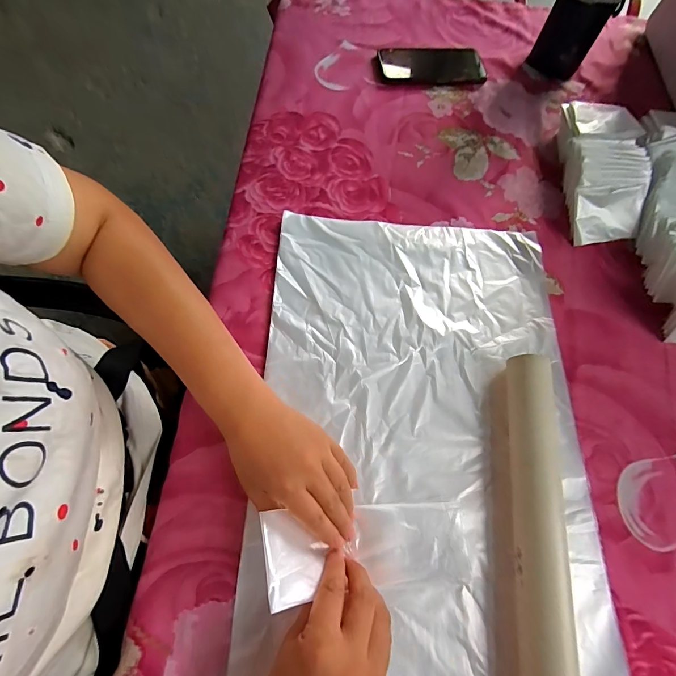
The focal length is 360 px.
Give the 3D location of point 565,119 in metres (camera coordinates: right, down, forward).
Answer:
(0.305, -0.292, 0.476)

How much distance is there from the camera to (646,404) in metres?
0.366

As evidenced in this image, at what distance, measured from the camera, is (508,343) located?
380 mm

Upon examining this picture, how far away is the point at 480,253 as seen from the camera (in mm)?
420

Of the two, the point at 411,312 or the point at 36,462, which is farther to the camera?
the point at 411,312

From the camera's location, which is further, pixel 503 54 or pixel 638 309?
pixel 503 54

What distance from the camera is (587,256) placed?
43.2cm

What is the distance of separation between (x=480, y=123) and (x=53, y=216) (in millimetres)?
520

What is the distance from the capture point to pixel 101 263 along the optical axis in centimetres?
25.8

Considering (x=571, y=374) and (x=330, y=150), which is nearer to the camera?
(x=571, y=374)

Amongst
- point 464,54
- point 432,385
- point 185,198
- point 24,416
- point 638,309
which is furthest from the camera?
point 185,198

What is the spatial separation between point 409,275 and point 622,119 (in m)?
0.352

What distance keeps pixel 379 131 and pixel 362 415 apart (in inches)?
15.21

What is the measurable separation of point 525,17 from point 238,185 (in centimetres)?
57.6

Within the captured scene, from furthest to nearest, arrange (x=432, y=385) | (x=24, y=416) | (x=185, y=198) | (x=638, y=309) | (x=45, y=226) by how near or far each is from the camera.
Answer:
(x=185, y=198)
(x=638, y=309)
(x=432, y=385)
(x=45, y=226)
(x=24, y=416)

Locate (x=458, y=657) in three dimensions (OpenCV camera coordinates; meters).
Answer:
(0.094, 0.249, 0.277)

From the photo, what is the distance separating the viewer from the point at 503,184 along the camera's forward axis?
466mm

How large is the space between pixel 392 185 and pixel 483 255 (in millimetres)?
147

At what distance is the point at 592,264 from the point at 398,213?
24.1cm

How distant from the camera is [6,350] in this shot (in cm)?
19.2

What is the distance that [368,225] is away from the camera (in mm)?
427

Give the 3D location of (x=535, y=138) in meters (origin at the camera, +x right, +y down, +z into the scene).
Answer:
(0.273, -0.277, 0.493)

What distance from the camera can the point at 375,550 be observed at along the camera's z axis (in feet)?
0.976
